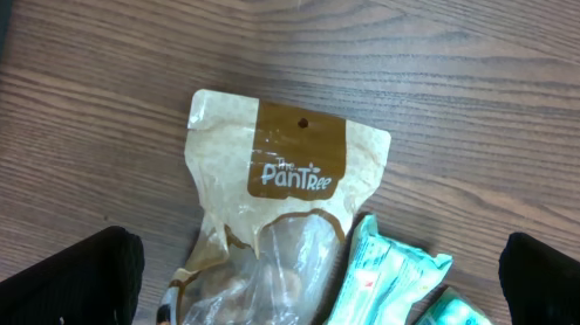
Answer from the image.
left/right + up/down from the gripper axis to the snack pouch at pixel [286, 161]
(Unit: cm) left: 2.0 cm, then down: 6.6 cm
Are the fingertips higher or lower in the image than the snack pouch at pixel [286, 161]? lower
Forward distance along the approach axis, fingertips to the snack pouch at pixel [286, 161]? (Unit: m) 0.142 m
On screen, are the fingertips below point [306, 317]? no
